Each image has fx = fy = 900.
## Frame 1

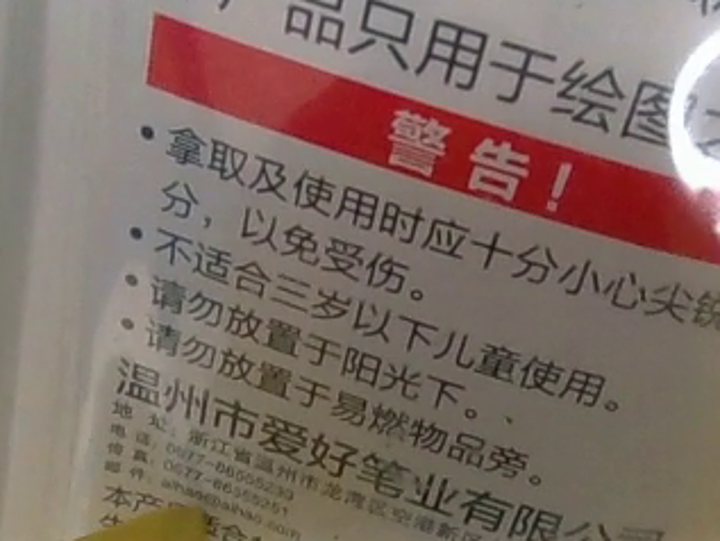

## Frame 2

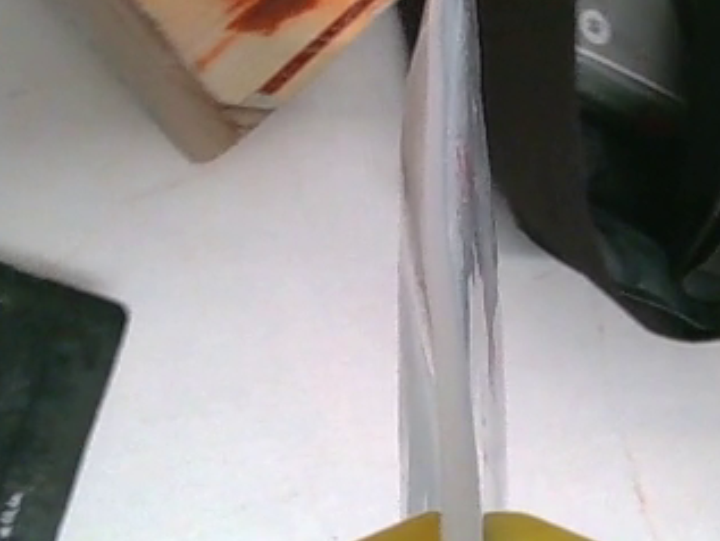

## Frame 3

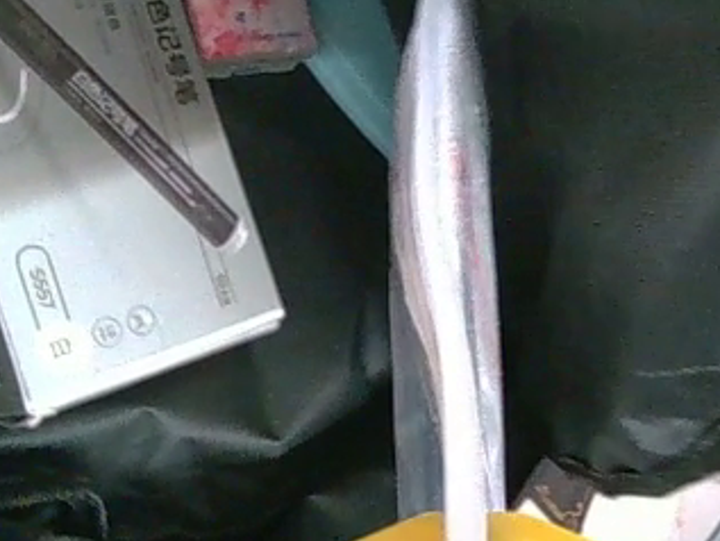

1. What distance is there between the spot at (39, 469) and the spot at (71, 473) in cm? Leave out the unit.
0.9
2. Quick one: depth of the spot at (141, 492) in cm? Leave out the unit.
29.3
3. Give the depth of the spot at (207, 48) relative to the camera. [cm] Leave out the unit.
28.4
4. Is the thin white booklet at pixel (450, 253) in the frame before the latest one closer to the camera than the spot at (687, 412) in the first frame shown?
No
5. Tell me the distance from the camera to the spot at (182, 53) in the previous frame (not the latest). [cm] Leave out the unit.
25.3
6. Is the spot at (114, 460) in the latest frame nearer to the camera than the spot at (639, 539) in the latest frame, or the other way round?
spot at (114, 460) in the latest frame
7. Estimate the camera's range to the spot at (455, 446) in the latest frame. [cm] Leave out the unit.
9.4
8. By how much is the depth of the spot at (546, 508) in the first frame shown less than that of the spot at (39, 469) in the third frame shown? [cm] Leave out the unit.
19.4
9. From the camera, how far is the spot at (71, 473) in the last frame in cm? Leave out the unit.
28.3
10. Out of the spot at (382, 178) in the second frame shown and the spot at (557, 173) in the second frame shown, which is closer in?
spot at (557, 173) in the second frame shown
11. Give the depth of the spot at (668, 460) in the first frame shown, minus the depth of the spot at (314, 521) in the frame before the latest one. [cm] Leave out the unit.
-21.7
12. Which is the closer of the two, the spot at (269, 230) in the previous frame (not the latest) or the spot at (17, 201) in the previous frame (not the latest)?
spot at (17, 201) in the previous frame (not the latest)
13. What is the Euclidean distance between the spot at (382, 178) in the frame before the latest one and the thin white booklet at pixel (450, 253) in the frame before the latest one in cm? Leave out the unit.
23.0
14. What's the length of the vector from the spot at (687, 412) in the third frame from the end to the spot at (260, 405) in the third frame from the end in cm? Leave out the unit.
4.0
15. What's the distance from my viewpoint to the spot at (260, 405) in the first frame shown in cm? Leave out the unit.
8.6
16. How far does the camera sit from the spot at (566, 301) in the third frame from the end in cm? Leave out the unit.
7.4
